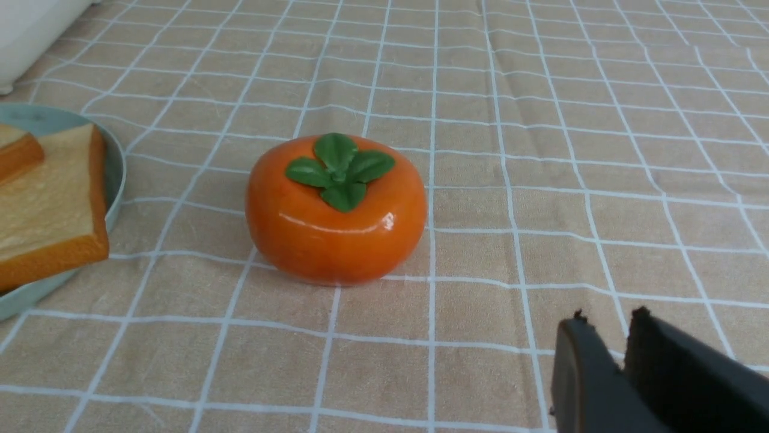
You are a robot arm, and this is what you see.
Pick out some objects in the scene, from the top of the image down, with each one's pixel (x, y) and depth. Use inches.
light blue plate: [39, 120], 13.8 in
bread slice: [20, 151], 11.1 in
orange persimmon: [331, 208], 9.5 in
bread slice: [52, 220], 10.0 in

